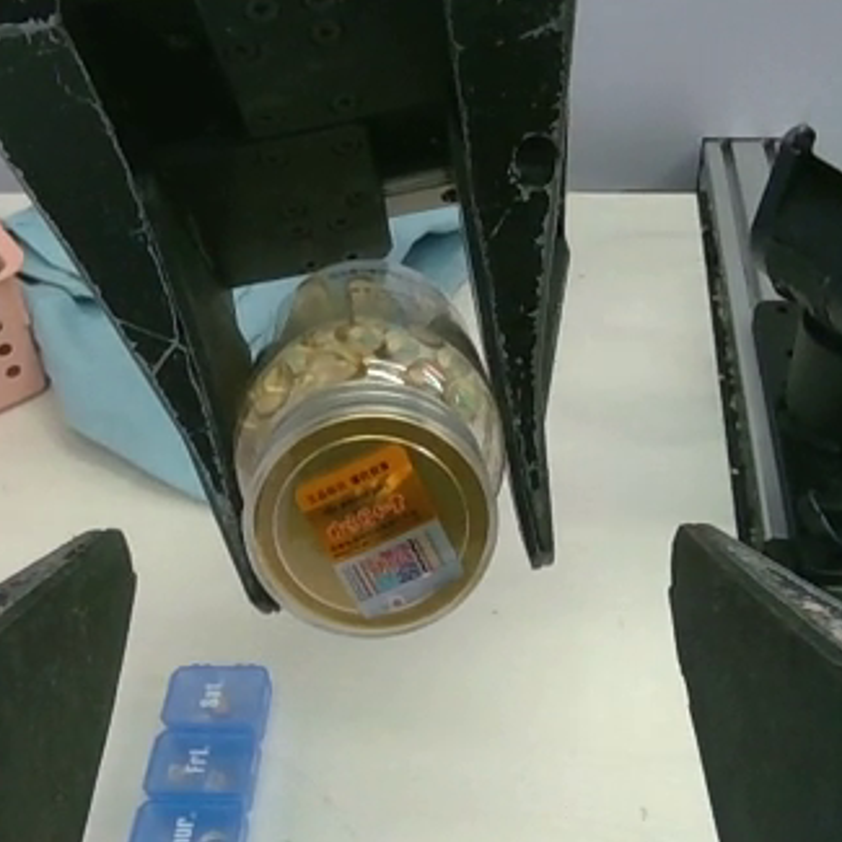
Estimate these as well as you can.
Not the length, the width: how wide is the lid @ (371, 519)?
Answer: 0.038 m.
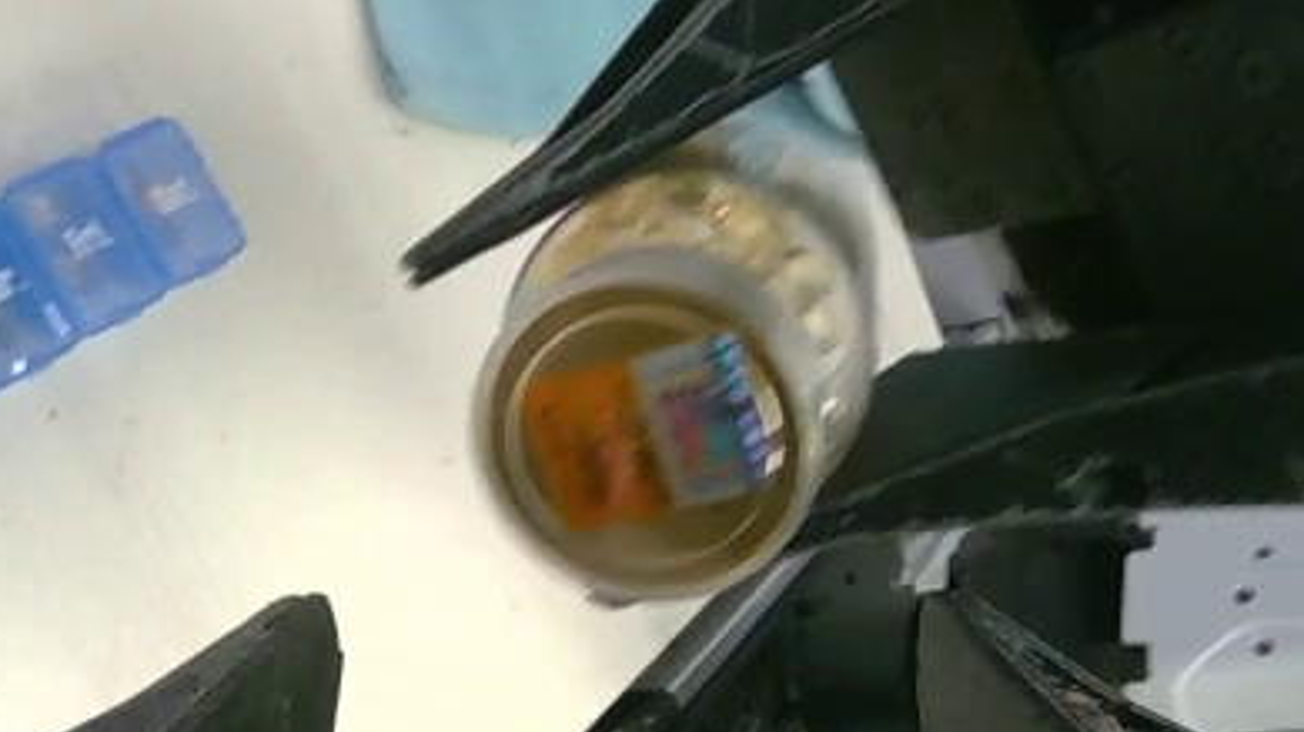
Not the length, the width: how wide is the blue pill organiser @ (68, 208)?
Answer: 0.023 m.
